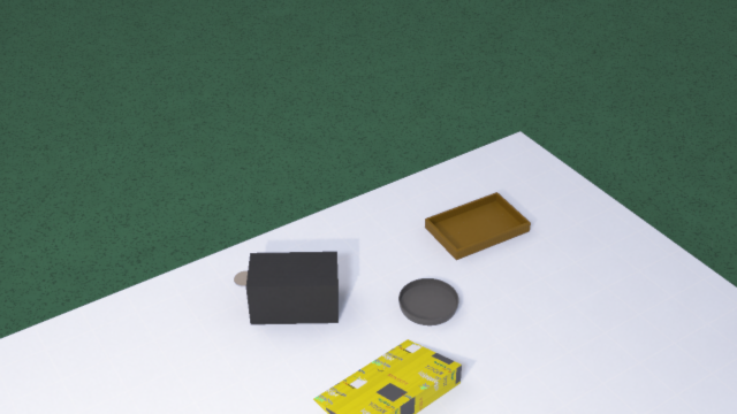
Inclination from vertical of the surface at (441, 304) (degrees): 90°
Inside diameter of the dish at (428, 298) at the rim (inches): 2 in
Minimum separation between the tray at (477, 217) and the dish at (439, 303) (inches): 2 in
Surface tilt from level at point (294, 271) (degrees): 0°
